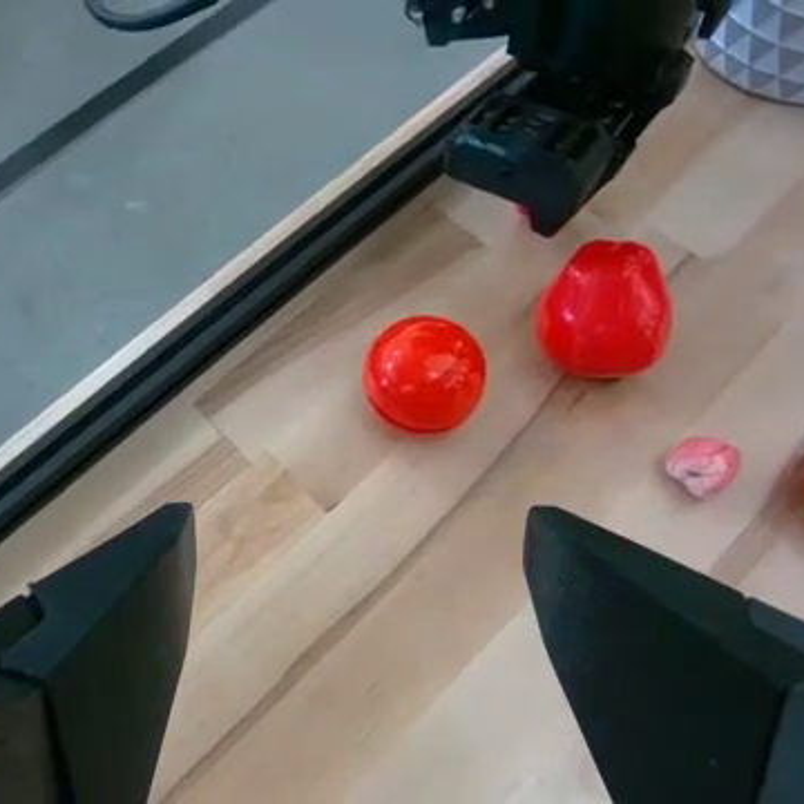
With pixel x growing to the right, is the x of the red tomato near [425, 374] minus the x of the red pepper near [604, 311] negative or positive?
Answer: Negative.
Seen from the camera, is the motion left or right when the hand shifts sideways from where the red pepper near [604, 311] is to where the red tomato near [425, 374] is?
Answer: Left.
